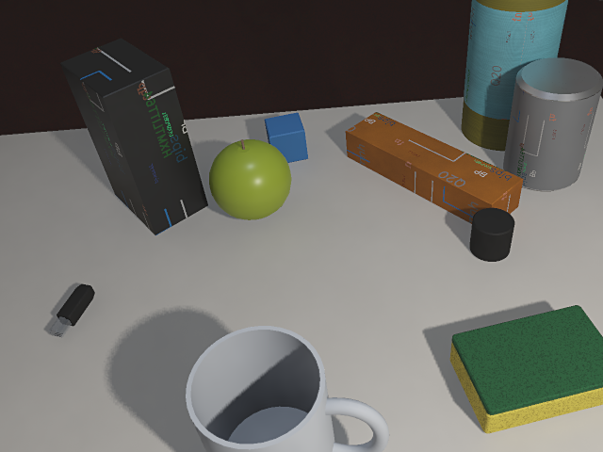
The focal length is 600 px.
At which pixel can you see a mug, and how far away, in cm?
[270,396], 43.5 cm

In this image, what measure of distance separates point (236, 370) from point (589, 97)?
379 mm

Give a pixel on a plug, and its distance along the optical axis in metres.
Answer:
(73, 310), 0.525 metres

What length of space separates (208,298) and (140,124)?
0.17 m

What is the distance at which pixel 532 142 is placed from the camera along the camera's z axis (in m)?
0.56

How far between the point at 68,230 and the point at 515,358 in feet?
1.50

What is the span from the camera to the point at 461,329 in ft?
1.58

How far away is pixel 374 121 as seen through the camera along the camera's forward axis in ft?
2.13

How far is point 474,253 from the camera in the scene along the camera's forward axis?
53.6 cm

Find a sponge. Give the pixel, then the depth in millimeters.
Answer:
(530, 368), 413 millimeters

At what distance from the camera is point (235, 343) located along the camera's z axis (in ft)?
1.26

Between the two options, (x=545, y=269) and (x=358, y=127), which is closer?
(x=545, y=269)

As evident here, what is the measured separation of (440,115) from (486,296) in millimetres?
280

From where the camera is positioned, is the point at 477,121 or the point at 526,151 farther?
the point at 477,121

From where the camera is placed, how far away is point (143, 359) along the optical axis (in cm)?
49.5

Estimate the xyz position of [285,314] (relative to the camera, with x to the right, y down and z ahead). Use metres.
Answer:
(-0.013, 0.077, 0.512)

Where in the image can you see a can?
(551, 121)

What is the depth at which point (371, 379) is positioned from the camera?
45.7 centimetres

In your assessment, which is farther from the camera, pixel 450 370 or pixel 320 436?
pixel 450 370

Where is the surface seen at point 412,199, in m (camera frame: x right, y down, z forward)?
(0.112, -0.027, 0.604)

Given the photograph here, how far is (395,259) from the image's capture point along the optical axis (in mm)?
546
